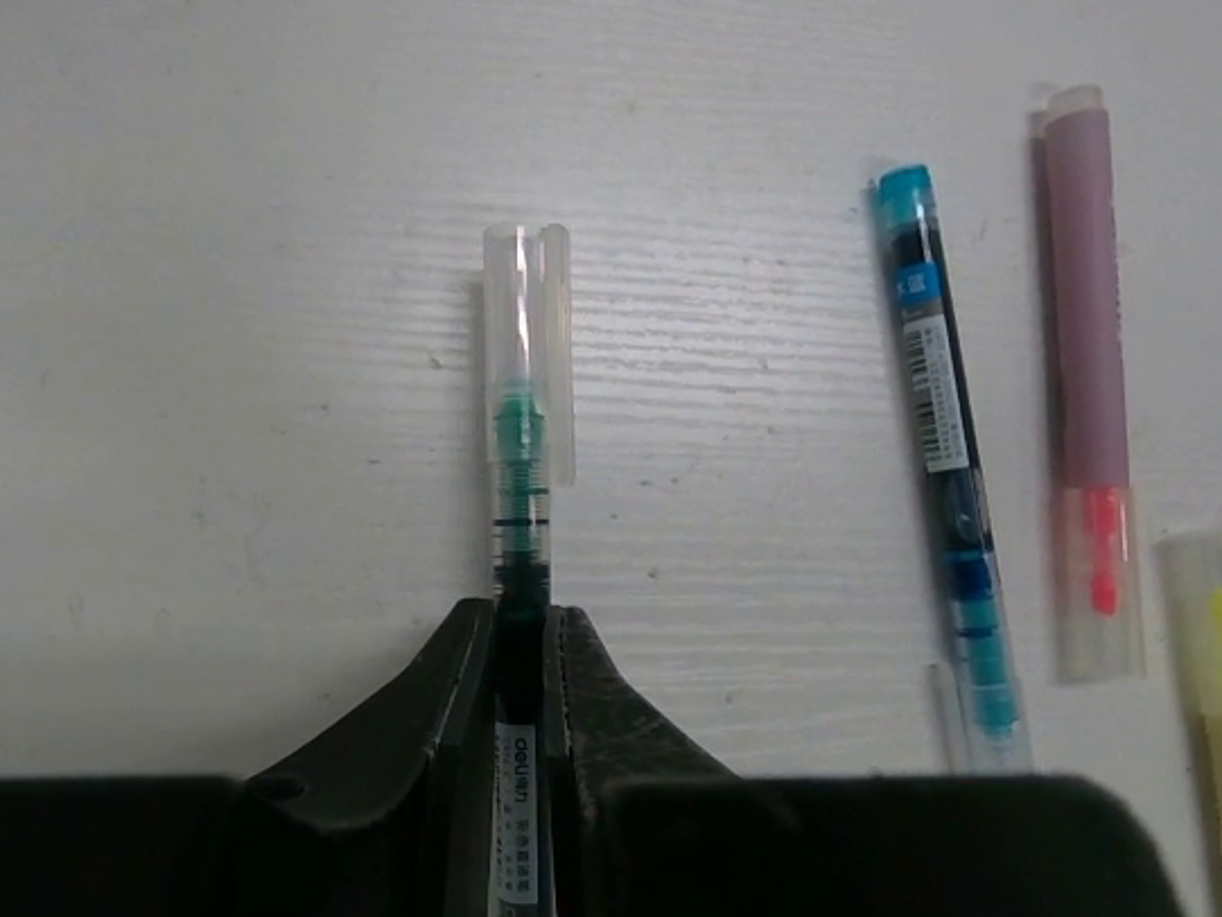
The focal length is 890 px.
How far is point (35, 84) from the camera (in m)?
0.154
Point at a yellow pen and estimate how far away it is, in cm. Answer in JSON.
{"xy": [1207, 563], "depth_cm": 18.5}
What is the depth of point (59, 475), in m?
0.153
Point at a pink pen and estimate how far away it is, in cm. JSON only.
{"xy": [1101, 631], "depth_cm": 17.6}
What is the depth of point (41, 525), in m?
0.152
